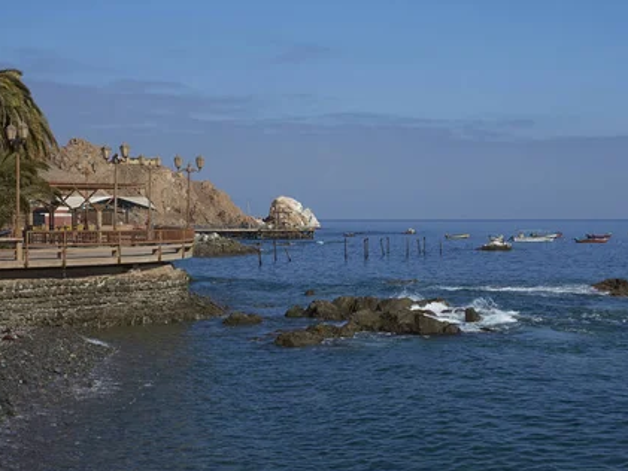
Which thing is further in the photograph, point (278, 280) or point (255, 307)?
point (278, 280)

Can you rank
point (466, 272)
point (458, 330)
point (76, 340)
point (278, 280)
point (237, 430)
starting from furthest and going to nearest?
point (466, 272) → point (278, 280) → point (458, 330) → point (76, 340) → point (237, 430)

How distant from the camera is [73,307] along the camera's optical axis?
1135 inches

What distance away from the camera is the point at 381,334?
30.4m

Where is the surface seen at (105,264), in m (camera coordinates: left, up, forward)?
(8.23, -1.15, 29.79)

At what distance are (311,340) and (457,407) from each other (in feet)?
33.1

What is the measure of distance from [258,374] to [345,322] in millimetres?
12142

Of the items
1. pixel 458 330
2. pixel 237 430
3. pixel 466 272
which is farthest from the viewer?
pixel 466 272

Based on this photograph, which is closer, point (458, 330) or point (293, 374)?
point (293, 374)

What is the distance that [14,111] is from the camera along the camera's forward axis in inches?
1459

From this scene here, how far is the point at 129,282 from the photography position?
30616 mm

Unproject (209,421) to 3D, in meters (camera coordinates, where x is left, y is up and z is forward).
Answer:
(2.38, -4.25, 17.15)

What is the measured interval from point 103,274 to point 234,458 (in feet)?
56.8

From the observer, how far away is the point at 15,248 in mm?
27784

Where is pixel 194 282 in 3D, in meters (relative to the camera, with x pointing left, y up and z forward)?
(8.93, -3.53, 56.22)

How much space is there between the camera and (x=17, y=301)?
27.2 metres

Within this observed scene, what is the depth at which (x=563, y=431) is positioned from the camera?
52.9 ft

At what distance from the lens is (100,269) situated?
30.1 metres

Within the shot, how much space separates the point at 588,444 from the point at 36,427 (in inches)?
450

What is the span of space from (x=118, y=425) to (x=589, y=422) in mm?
10610

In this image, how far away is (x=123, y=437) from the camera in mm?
15376

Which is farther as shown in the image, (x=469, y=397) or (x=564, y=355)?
(x=564, y=355)

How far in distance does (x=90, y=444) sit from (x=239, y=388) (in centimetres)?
638
